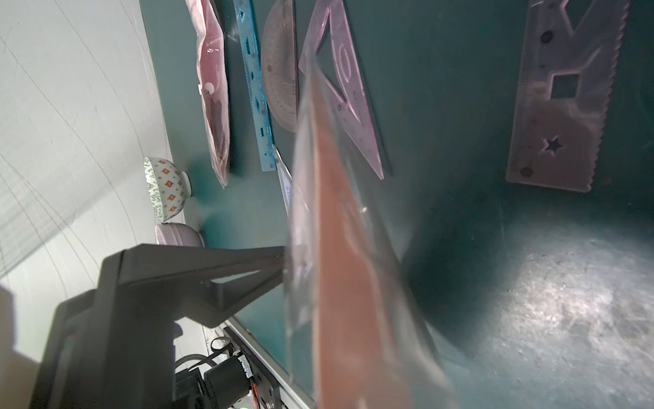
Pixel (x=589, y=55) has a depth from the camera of 4 inches.
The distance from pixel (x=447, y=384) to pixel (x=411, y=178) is 5 inches.
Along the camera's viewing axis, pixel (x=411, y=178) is 7 inches out.
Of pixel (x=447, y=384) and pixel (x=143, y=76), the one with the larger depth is pixel (x=143, y=76).
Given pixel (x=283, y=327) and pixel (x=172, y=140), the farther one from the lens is pixel (x=172, y=140).
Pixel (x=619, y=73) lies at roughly 4 inches from the camera.
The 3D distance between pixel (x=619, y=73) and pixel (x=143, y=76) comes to 28 inches.
